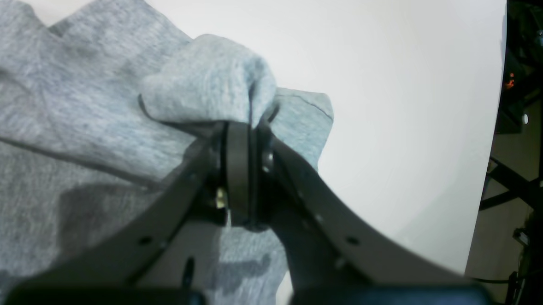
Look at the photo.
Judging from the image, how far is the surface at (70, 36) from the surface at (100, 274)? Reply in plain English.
In the real scene, the surface at (70, 36) and the surface at (100, 274) are separated by 0.134 metres, point to point.
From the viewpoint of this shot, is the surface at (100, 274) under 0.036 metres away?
No.
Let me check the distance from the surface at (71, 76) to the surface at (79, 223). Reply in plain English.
The surface at (71, 76) and the surface at (79, 223) sit about 0.076 metres from each other.
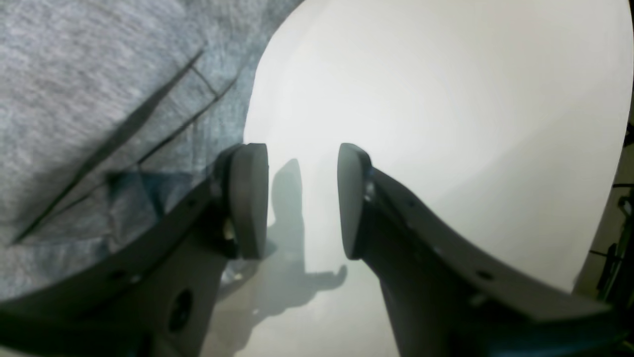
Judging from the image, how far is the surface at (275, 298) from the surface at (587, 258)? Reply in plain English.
In the real scene, the surface at (275, 298) and the surface at (587, 258) are separated by 0.343 metres, point to point.
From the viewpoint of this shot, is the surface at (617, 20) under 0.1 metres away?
No.
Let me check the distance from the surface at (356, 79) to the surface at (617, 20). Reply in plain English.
The surface at (356, 79) and the surface at (617, 20) sit about 0.256 metres from each other.
